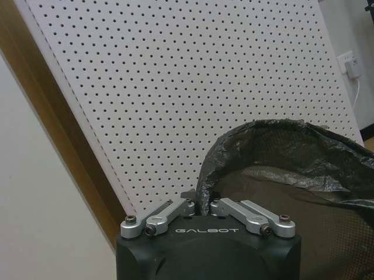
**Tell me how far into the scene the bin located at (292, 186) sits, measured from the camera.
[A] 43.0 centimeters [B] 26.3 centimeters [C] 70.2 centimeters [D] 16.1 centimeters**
[B]

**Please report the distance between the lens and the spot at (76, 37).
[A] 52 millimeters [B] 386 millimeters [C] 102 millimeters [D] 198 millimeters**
[B]

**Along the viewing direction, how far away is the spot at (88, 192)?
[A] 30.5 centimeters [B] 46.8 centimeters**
[B]

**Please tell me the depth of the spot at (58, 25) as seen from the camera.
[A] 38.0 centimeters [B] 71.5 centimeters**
[A]

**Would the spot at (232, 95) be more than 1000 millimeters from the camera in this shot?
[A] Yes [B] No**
[B]

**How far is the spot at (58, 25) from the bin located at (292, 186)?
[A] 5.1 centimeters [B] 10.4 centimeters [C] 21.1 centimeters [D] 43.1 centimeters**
[D]

